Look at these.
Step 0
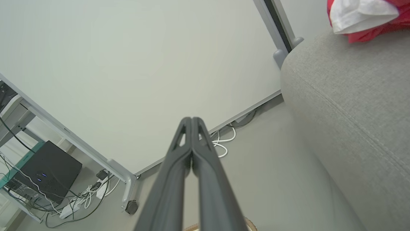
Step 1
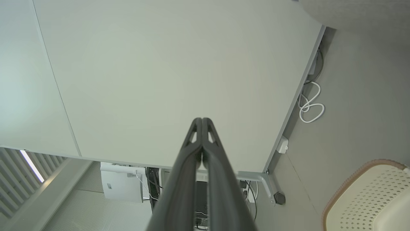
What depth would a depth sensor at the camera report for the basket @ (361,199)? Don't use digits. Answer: Three hundred seventy millimetres
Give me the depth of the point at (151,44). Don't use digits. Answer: Six hundred forty-five millimetres
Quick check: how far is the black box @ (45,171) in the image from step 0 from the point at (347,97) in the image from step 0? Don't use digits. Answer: Two thousand two hundred fifty-four millimetres
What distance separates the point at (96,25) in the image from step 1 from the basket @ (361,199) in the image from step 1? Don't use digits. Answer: One thousand twenty-six millimetres
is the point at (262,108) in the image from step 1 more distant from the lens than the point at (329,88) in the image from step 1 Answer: Yes
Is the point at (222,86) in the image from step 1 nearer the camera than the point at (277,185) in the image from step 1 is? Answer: Yes
